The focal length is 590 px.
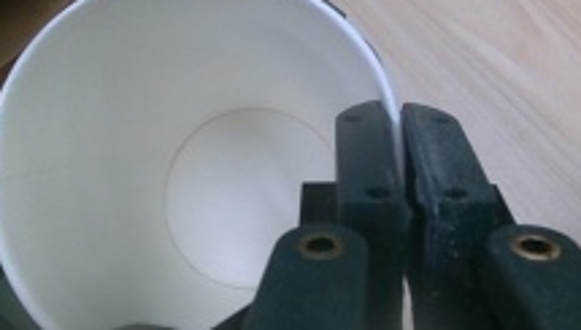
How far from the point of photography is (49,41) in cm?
9.2

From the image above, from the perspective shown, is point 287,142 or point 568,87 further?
point 568,87

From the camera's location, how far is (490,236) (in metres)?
0.072

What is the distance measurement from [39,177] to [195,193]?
49 mm

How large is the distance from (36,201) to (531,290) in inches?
2.88

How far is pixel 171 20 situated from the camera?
10.0 centimetres

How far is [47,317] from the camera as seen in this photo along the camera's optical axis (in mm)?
89

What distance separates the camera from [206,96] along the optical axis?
0.128 metres

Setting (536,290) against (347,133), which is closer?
(536,290)

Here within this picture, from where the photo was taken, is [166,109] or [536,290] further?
[166,109]

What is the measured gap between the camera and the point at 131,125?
0.383ft

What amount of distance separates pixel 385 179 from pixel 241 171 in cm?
6.9

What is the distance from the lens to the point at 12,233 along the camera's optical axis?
9.1 centimetres

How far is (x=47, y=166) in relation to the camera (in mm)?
97

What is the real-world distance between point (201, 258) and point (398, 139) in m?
0.066

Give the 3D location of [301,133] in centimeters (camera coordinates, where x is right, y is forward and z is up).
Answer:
(0.3, 14.5, 0.8)

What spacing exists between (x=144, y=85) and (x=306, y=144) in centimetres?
4.7

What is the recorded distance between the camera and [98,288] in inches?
4.00

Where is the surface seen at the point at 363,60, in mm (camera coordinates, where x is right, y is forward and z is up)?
(12, 93, 17)

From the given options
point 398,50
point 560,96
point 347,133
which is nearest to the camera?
point 347,133

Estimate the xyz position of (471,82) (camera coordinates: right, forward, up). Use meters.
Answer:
(0.086, 0.270, 0.039)

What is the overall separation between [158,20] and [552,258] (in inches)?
2.79

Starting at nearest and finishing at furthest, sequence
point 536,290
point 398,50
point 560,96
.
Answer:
1. point 536,290
2. point 560,96
3. point 398,50
